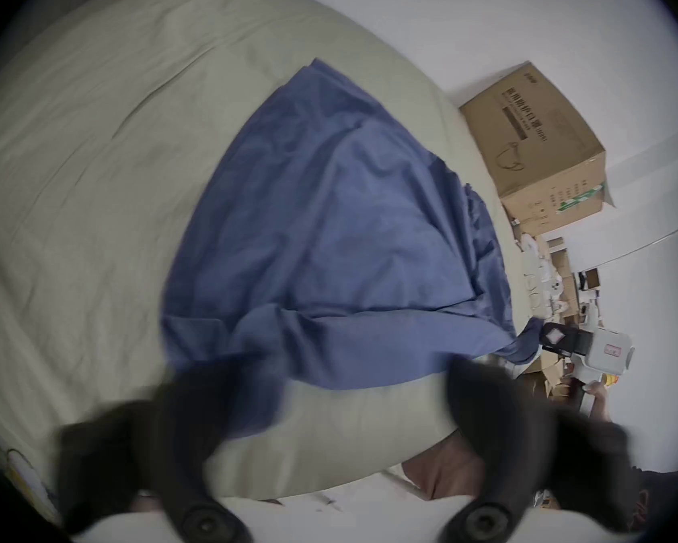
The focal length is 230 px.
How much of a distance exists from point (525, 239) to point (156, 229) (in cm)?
129.9

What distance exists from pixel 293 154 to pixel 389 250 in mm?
130

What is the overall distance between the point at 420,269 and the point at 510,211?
853 millimetres

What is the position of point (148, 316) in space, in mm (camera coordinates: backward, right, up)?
(-106, -115, -29)

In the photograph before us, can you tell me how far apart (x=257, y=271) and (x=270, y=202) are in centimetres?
5.8

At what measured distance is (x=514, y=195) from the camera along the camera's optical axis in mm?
657

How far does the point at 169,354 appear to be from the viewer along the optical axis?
0.355ft

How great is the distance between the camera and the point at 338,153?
0.703 feet

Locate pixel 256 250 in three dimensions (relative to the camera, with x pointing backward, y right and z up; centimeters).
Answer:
(-15.1, -5.7, 1.4)

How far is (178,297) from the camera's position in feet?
0.394

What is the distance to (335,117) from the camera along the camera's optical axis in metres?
0.237

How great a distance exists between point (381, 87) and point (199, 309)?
481 millimetres

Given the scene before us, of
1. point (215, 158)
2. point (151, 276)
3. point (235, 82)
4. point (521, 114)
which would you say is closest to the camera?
point (151, 276)

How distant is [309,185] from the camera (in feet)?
0.628

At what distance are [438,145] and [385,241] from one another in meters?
0.369

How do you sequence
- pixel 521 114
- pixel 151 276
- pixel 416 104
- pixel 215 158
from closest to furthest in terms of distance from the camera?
pixel 151 276 → pixel 215 158 → pixel 416 104 → pixel 521 114

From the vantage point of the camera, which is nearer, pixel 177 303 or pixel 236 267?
pixel 177 303

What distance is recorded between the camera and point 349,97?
0.840 feet

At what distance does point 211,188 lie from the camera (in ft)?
0.474

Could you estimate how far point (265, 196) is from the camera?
168 millimetres

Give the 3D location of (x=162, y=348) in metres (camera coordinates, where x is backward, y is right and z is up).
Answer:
(-0.107, -0.106, -0.048)

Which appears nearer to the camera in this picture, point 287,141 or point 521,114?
point 287,141

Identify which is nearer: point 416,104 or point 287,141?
point 287,141
